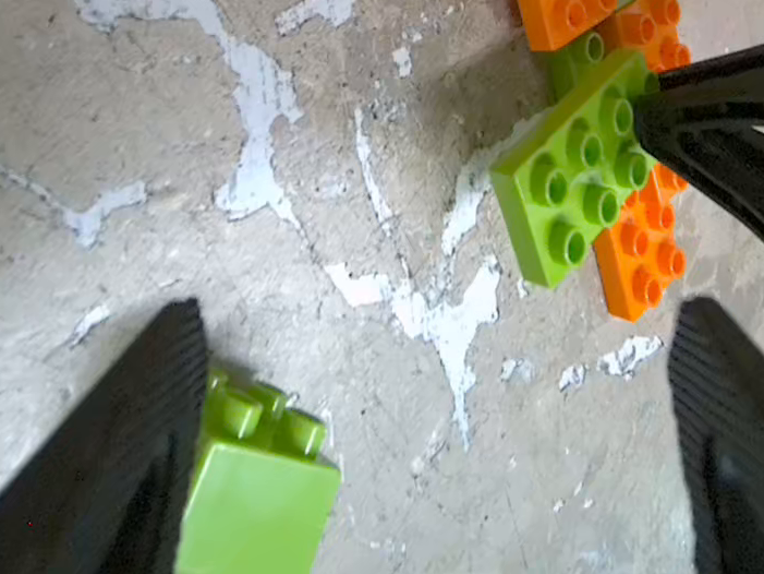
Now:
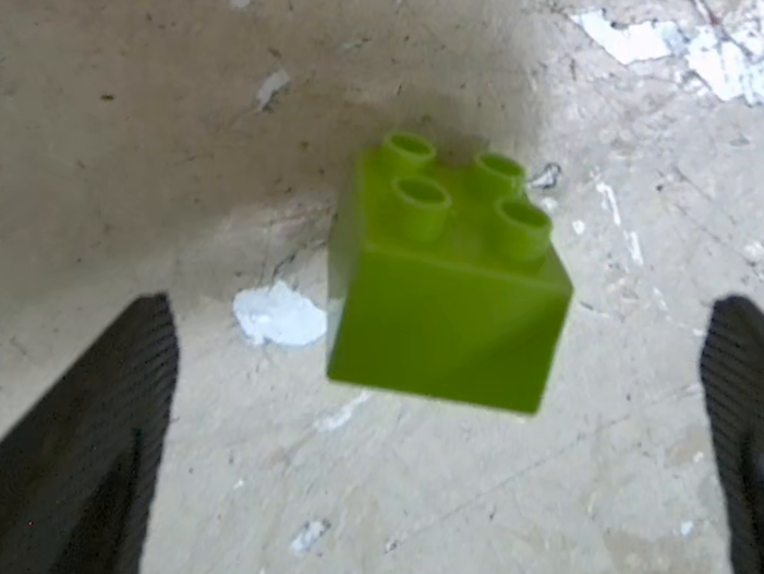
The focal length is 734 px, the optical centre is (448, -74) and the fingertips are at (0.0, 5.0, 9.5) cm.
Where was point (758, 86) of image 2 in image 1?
[431, 327]
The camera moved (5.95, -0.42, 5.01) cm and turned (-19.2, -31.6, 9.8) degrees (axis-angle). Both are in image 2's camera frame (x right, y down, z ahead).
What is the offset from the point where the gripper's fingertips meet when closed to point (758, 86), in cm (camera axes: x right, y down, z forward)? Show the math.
Match in image 1: (431, 327)
Lens distortion: small
Corrected for the turn = (431, 327) rotated by (19.2, 31.6, -9.8) degrees = (908, 45)
Disparity in x = 908 - 758 = 150 px
Pixels from centre = 908 - 448 = 460 px
Depth = (focal length * move right - pixels from centre * move ahead) / disparity = (734 * 5.95 - 460 * 5.01) / 150 = (4367.3 - 2304.6) / 150 = 2062.7 / 150 = 13.8 cm
Right of the camera: about 5.8 cm
Down from the camera: about 2.8 cm
Offset = (right, down, depth) - fingertips = (5.8, 2.8, 13.8) - (0.0, 5.0, 9.5) = (5.8, -2.2, 4.3) cm
Would closing now pinch that exact spot? no
